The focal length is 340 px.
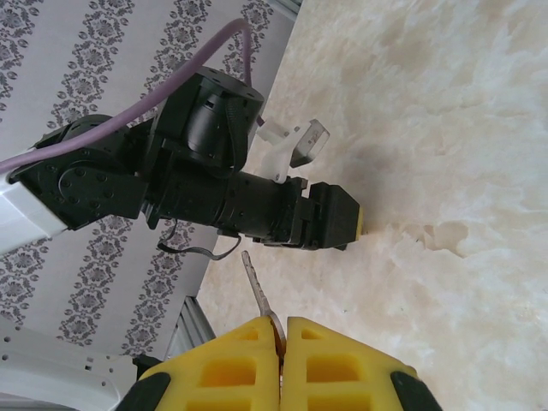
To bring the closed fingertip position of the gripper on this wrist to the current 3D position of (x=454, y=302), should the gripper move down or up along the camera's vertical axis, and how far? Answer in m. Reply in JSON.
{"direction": "down", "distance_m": 0.034}

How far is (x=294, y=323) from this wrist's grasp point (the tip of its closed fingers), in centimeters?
1.0

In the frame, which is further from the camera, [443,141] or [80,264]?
[80,264]

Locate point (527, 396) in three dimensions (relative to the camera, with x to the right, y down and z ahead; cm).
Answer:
(14.8, 11.0, 19.5)

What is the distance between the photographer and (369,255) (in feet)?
1.102

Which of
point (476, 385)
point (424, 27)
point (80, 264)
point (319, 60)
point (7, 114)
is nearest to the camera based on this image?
point (476, 385)

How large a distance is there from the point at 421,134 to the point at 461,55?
8.0 cm

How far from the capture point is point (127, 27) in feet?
2.173

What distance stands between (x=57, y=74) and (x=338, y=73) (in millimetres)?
522

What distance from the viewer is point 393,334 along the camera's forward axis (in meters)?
0.285

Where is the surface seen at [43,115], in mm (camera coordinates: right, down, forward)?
(-435, -177, 627)

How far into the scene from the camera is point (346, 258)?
0.365 m

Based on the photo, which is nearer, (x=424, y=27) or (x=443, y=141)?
(x=443, y=141)

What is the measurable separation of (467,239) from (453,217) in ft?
0.075

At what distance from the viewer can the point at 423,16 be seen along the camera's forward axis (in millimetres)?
373

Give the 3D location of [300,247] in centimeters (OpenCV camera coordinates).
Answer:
(2.3, 3.5, 30.2)

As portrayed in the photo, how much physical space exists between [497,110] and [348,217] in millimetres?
146

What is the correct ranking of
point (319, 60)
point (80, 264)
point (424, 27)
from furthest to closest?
point (80, 264), point (319, 60), point (424, 27)

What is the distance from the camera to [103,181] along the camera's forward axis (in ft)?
0.746

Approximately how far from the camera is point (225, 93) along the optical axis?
228 mm

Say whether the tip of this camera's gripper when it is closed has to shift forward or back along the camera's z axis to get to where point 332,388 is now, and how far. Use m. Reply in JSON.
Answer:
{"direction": "back", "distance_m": 0.034}

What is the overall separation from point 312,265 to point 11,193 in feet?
0.993

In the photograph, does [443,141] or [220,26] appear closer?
[443,141]

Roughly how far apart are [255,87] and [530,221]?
2.222 feet

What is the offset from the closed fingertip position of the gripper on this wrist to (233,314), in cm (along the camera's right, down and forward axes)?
(-6.8, 14.0, 46.5)

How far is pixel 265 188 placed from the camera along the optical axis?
0.296 metres

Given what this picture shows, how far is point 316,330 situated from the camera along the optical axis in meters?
0.082
